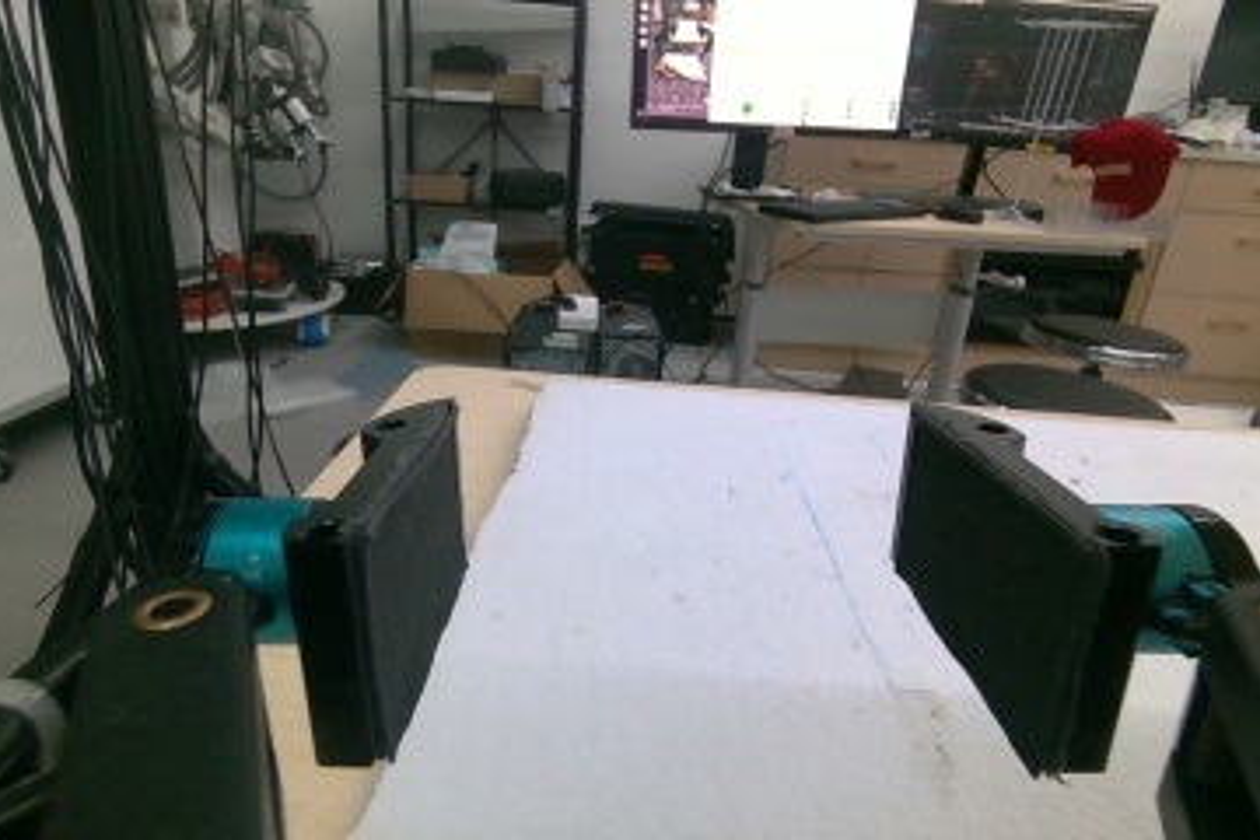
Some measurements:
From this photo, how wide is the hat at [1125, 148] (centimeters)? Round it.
19

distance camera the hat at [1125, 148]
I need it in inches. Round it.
60

